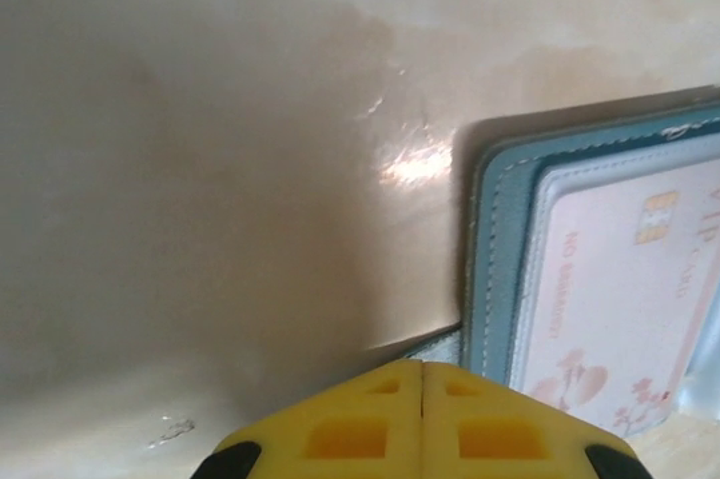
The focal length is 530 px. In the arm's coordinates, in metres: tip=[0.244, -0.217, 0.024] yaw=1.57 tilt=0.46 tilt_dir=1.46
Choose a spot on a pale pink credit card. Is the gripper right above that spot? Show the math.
Pale pink credit card: at (636, 248)
Spot straight below the gripper: (396, 345)
Error right in the image ≈ 0.052 m
Error up in the image ≈ 0.012 m
Image right, in the arm's axes = (cos(yaw), sin(yaw)) = (cos(1.57), sin(1.57)) = (0.001, 1.000)
Image up, in the arm's axes = (-sin(yaw), cos(yaw)) = (-1.000, 0.001)
Move = error right × image right + error up × image up = 0.052 × (0.001, 1.000) + 0.012 × (-1.000, 0.001) = (-0.012, 0.052) m
New position = tip + move = (0.244, -0.217) + (-0.012, 0.052) = (0.232, -0.165) m
Length of the move = √((-0.012)² + 0.052²) = 0.053 m
Lined up (within 0.02 m)? 0.053 ≥ 0.02, so no
